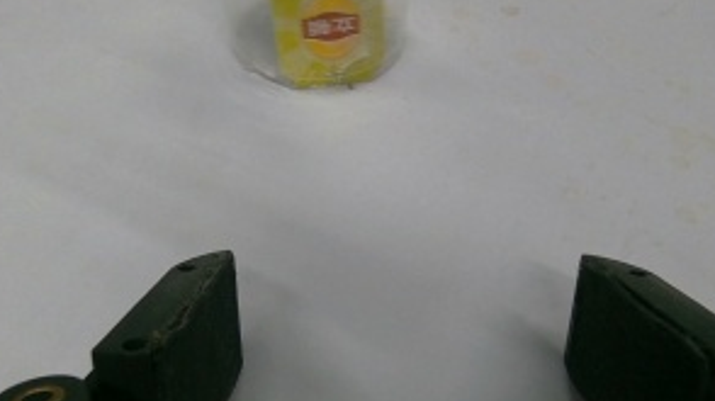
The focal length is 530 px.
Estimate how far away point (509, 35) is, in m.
0.154
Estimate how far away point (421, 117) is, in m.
0.137
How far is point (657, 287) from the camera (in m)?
0.078
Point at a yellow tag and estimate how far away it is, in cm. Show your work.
Pixel: (329, 10)
Edge pixels: (276, 34), (383, 34)
Apparent size = 383 - 276 = 107 px
Actual size ~ 2.8 cm
Depth = focal length * actual size / apparent size = 530 * 2.8 / 107 = 13.9 cm
